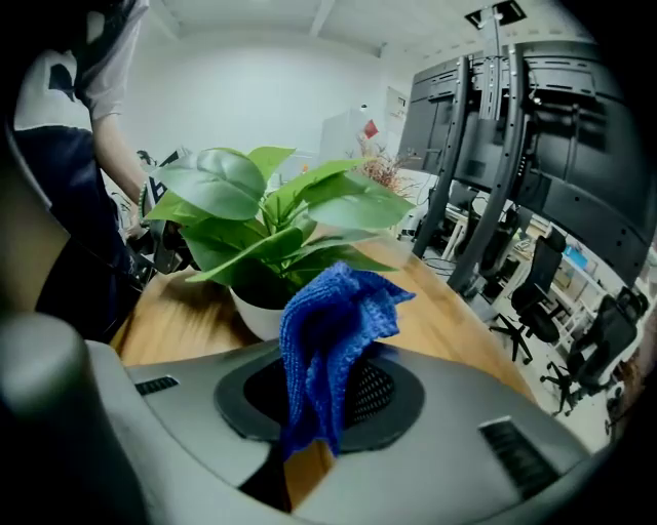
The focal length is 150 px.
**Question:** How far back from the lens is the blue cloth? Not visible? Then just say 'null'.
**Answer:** about 0.084 m

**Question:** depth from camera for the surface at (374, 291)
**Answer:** about 0.082 m

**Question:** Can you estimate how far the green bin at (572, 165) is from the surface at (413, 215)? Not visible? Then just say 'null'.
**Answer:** null

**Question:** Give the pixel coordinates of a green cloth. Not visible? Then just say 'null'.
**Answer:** null

